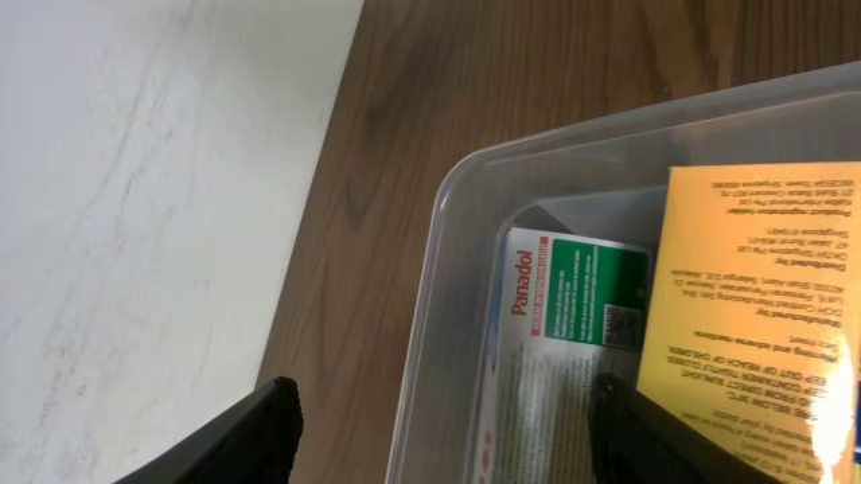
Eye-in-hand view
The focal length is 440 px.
how far till the fingertips are even with the orange box at pixel (x=754, y=296)
Measure in meters. Tell me briefly. -> 0.007 m along the approach axis.
you're the gripper. is the green-and-white Panadol box at pixel (x=565, y=309) less than 0.028 m from your fingertips? -> No.
The orange box at pixel (x=754, y=296) is the target. How far do I shift sideways and vertically to align? Measure in meters. Tell me briefly. -> You'd go 0.069 m to the right and 0.022 m up.
